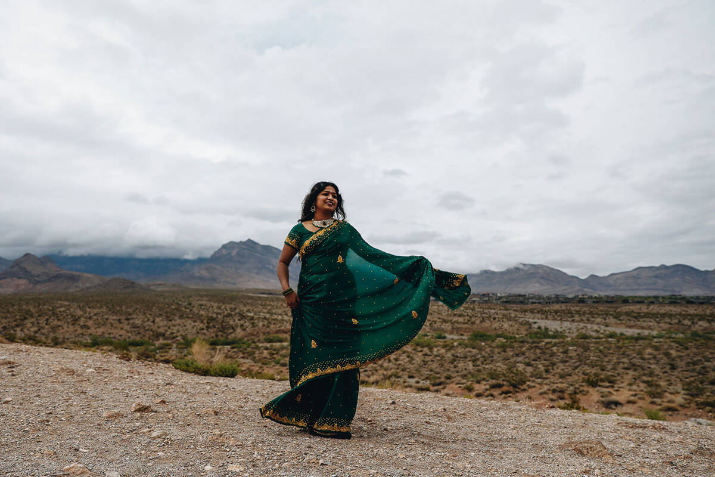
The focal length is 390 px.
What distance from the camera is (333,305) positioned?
15.0 ft

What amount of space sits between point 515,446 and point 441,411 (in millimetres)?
2047

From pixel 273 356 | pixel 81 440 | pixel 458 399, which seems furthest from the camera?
pixel 273 356

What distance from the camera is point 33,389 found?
5.36 metres

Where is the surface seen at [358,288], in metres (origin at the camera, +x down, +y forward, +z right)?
(0.60, 4.71, 0.01)

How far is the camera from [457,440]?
15.9 ft

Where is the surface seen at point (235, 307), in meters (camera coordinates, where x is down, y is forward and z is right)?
(9.20, 52.12, -16.29)

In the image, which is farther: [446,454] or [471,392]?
[471,392]

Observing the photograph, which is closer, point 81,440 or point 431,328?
point 81,440

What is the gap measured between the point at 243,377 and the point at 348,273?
249 inches

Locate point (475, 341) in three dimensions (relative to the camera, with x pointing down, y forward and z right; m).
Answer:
(6.46, 24.34, 7.35)

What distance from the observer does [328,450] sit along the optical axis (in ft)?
12.5

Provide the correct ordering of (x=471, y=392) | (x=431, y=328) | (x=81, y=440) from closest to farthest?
(x=81, y=440) < (x=471, y=392) < (x=431, y=328)

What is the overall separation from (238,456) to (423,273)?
2936 millimetres

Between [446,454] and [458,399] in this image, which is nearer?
[446,454]

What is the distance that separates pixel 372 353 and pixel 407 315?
0.62 meters

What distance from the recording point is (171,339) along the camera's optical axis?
952 inches

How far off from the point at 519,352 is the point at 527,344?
3.16m

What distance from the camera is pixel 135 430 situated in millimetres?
4129

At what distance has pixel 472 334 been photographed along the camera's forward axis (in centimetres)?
2953

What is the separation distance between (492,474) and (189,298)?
71064 mm

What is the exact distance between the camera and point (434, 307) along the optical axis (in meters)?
59.7

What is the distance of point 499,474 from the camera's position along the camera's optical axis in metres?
3.60
